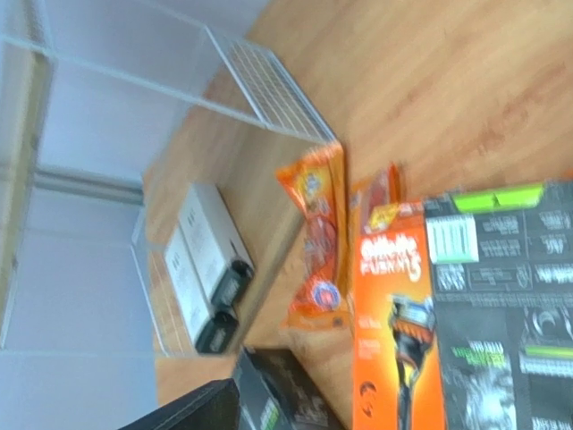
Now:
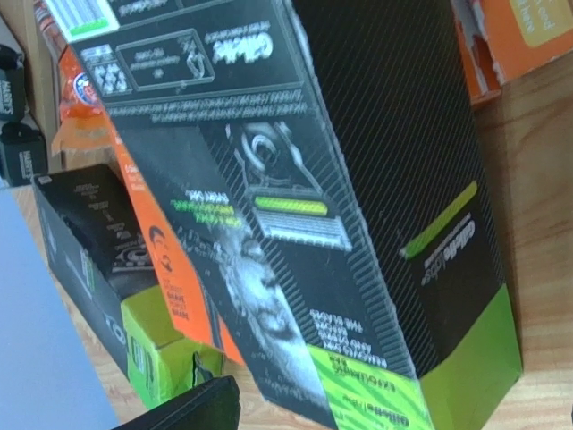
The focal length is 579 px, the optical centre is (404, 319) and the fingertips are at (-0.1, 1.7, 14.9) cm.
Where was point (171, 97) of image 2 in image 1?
[493, 294]
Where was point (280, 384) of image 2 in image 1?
out of view
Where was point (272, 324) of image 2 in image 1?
out of view
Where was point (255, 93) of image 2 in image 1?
[554, 294]
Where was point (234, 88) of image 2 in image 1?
[542, 292]
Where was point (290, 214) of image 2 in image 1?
[547, 357]
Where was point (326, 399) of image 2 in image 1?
out of view
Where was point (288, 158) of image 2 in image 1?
[561, 327]
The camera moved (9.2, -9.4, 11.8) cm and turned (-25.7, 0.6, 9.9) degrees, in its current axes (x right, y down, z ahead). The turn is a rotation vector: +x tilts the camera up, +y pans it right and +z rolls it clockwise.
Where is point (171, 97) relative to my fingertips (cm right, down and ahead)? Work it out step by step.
Same point in image 1: (493, 294)
Lens distortion: small
Corrected for the turn = (493, 294) rotated by (25.7, -0.6, -9.9) degrees = (467, -7)
Parallax in x = 467 - 171 = 296 px
Pixels from centre = 467 - 404 = 63 px
Depth = (focal length × move right - pixels from centre × move ahead) / parallax = (579 × 9.2 - 63 × 11.8) / 296 = (5326.8 - 743.4) / 296 = 4583.4 / 296 = 15.5 cm
Right of the camera = (x - centre x) × depth / focal length = (171 - 404) × 15.5 / 579 = -6.2 cm
Down from the camera = (y - centre y) × depth / focal length = (97 - 319) × 15.5 / 579 = -5.9 cm
Offset = (right, down, depth) - fingertips = (-6.2, -5.9, 15.5) - (-0.1, 1.7, 14.9) = (-6.1, -7.6, 0.6) cm
Would the fingertips close on that exact spot? no
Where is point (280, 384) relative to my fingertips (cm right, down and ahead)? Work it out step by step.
Same point in image 1: out of view, so can't triangulate
Depth ≈ 22.8 cm
Right of the camera = (x - centre x) × depth / focal length = (280 - 404) × 22.8 / 579 = -4.9 cm
Down from the camera = (y - centre y) × depth / focal length = (384 - 319) × 22.8 / 579 = 2.6 cm
Offset = (right, down, depth) - fingertips = (-4.9, 2.6, 22.8) - (-0.1, 1.7, 14.9) = (-4.8, 0.9, 7.9) cm
Would the fingertips close on that exact spot? no
